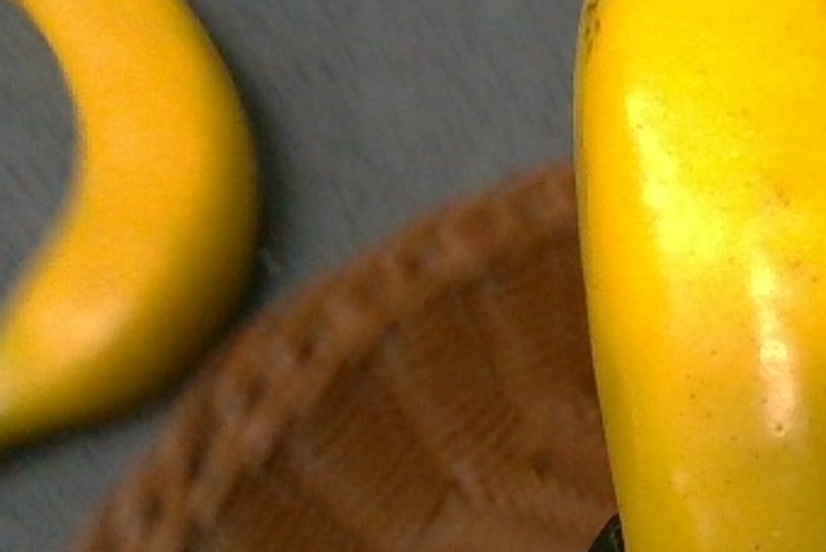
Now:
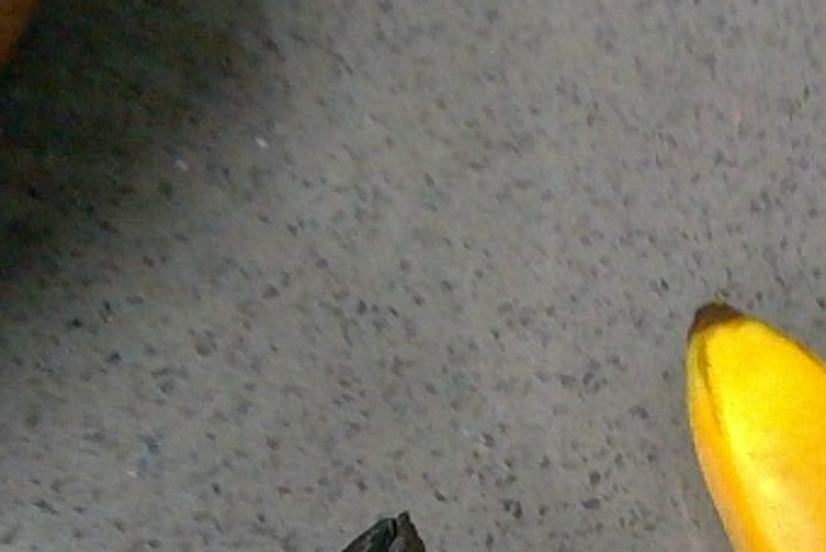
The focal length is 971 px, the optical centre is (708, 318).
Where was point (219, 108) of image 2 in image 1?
out of view
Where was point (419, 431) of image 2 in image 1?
out of view
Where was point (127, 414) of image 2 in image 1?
out of view
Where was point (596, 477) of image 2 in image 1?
out of view
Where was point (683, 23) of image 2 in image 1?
out of view
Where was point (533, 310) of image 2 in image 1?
out of view
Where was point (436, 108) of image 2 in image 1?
out of view
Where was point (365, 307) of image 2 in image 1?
out of view
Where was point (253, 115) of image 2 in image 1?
out of view
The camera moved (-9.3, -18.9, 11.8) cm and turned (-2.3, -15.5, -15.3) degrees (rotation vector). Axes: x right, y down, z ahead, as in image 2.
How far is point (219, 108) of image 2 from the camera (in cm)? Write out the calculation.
Match in image 1: out of view, so can't triangulate
Estimated depth ≈ 20.6 cm
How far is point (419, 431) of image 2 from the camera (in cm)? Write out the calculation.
Match in image 1: out of view, so can't triangulate
Estimated depth ≈ 18.6 cm
